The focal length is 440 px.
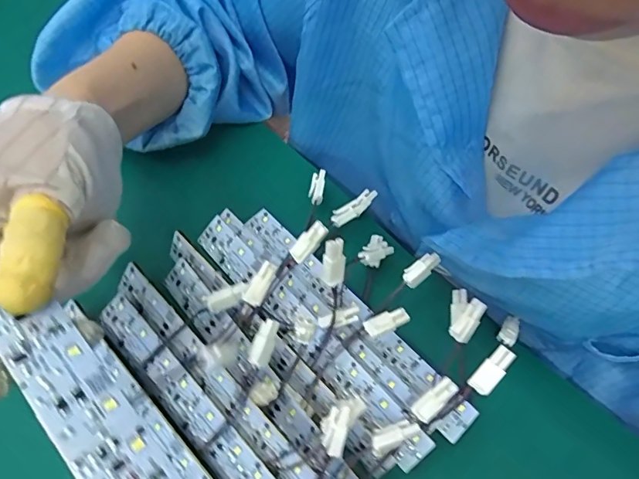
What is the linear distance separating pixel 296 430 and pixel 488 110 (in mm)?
203

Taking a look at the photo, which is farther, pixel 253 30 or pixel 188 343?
pixel 253 30

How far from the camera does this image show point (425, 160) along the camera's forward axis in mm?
250

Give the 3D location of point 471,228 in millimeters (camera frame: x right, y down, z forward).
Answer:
(79, -6, 229)

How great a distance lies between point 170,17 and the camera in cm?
31.2

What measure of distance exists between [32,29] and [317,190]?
54.4 cm

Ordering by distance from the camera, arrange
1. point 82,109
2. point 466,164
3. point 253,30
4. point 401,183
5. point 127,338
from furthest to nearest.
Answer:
point 253,30 > point 401,183 > point 127,338 > point 466,164 > point 82,109

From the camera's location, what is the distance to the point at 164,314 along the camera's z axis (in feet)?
0.88

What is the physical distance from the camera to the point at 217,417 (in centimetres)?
24.2

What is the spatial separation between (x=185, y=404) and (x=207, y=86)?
21.7 cm

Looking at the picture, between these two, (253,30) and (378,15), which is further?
(253,30)

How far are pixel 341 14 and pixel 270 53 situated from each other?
0.09m

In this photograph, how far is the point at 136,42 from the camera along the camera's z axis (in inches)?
11.91

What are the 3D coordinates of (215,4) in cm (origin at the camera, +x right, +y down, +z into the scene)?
(-7.7, -17.4, 32.5)

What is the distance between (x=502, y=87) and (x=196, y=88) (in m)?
0.22

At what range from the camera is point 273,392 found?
0.24m

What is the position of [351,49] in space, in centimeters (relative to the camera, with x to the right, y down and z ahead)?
(2.1, -12.9, 29.8)

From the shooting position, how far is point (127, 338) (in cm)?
26.6

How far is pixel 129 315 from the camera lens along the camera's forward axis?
270mm

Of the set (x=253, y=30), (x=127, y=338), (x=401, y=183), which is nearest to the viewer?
(x=127, y=338)

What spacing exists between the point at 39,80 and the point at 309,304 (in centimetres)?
25.6

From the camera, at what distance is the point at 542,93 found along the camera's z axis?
0.656 ft

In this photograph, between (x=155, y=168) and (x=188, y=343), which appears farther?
(x=155, y=168)
